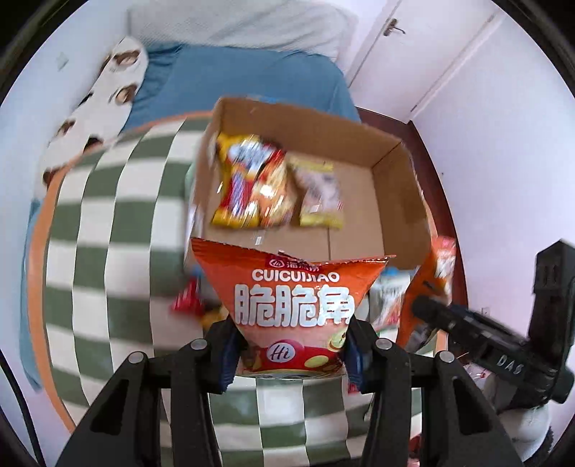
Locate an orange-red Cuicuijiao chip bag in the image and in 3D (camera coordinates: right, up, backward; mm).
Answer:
[293, 295], at (2, -20, -82)

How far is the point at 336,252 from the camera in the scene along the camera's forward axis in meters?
0.355

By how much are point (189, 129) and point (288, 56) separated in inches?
48.01

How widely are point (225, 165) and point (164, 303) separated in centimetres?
22.0

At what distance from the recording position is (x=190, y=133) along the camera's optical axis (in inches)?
13.35

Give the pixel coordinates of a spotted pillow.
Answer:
[97,104]

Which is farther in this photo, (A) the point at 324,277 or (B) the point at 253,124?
(B) the point at 253,124

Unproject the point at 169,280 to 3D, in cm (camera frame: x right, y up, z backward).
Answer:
(-16.4, -5.3, -27.4)

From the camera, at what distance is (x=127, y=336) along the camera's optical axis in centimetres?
23.8

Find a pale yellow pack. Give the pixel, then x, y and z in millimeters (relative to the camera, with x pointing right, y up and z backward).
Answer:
[320,194], at (51, 74, -331)

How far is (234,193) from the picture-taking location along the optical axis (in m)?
0.293

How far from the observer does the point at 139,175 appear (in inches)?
11.29

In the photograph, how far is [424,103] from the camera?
1.566 meters

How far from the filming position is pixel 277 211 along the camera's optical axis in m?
0.309

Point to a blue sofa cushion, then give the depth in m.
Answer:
[252, 79], 0.915 m

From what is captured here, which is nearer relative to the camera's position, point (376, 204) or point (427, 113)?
point (376, 204)

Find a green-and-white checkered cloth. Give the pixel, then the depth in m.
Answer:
(119,234), 0.261 m

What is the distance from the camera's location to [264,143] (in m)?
0.337

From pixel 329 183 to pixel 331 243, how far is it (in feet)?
0.327

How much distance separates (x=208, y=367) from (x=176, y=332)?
0.249m

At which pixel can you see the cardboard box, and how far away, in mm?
[395,201], 359 mm

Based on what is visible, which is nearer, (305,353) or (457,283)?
(305,353)

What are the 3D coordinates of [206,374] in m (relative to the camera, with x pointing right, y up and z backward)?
(-0.029, -0.047, -0.065)
